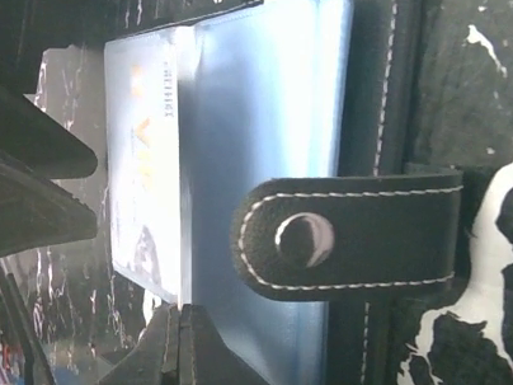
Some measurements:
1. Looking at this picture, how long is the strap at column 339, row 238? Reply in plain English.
Measured along its longest side, the strap at column 339, row 238 is about 1.6 in.
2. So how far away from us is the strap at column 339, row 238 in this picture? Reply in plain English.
The strap at column 339, row 238 has a depth from the camera of 3.9 in.
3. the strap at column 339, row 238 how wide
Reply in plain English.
The real width of the strap at column 339, row 238 is roughly 0.8 in.
